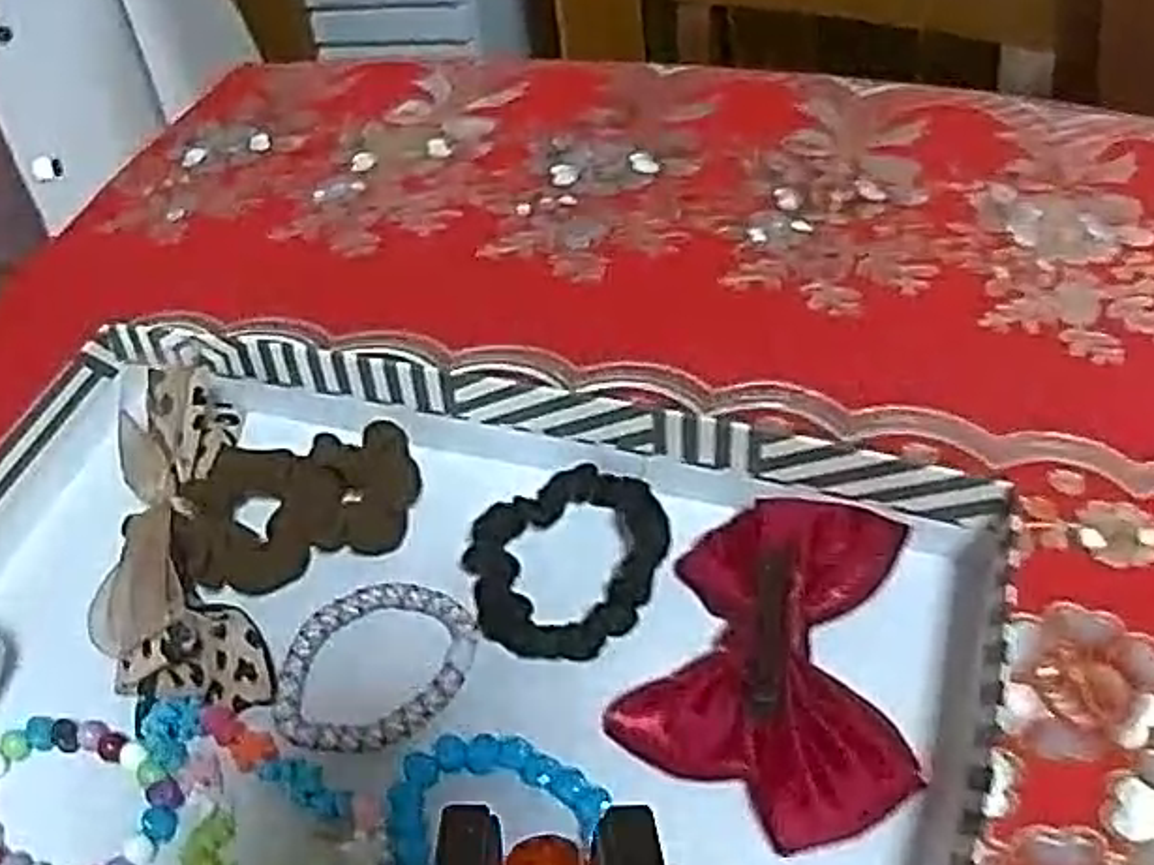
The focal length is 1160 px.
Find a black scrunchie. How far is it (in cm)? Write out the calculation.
Position in the image: (627, 500)
Edges: (476, 613), (667, 521)
Size in pixels = sqrt((667 - 476)^2 + (613 - 521)^2) = 212 px
Actual size ≈ 6.3 cm
Depth = focal length * actual size / size in pixels = 1160 * 6.3 / 212 = 34.5 cm
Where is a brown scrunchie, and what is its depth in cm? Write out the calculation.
Position in the image: (346, 500)
Edges: (175, 533), (419, 490)
Size in pixels = sqrt((419 - 175)^2 + (533 - 490)^2) = 248 px
Actual size ≈ 7.8 cm
Depth = focal length * actual size / size in pixels = 1160 * 7.8 / 248 = 36.5 cm
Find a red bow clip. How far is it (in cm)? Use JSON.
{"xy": [753, 712], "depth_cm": 29.8}
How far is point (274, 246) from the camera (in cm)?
50.1
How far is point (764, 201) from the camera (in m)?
0.478
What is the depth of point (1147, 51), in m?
0.732
